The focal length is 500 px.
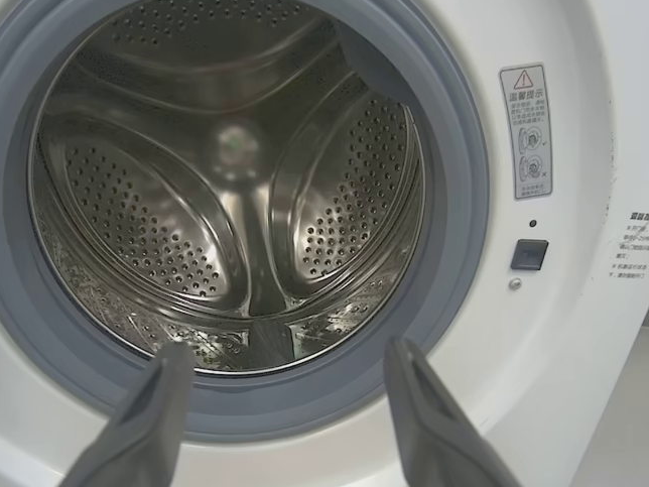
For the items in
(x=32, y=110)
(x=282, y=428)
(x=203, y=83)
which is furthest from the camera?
(x=203, y=83)

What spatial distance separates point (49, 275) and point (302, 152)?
13.53 inches

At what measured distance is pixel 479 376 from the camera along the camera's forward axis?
367 mm

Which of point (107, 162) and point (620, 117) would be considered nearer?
point (620, 117)

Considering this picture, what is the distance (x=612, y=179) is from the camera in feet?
1.003

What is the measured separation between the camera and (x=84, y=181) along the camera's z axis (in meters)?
0.567

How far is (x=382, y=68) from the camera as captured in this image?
0.984 feet

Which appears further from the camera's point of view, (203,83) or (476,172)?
(203,83)

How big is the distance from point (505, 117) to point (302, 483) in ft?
1.000

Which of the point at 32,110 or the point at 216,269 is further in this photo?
the point at 216,269

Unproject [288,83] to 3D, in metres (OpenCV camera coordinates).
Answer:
(-0.040, -0.177, 0.559)

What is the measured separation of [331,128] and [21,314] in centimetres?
39.5

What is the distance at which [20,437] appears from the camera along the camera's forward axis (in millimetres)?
329

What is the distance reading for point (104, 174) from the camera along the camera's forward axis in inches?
22.66

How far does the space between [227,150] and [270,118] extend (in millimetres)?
70

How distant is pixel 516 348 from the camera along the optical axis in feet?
1.186

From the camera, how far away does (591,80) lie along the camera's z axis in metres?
0.287

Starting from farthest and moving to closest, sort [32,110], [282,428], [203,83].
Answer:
[203,83], [282,428], [32,110]

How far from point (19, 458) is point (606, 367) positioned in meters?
0.427

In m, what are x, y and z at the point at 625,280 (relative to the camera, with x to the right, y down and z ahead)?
(0.196, 0.025, 0.335)

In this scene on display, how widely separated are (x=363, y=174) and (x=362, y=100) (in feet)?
0.292

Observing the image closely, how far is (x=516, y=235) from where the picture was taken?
32.9cm

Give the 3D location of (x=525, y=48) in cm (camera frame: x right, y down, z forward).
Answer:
(10.9, -10.6, 28.3)
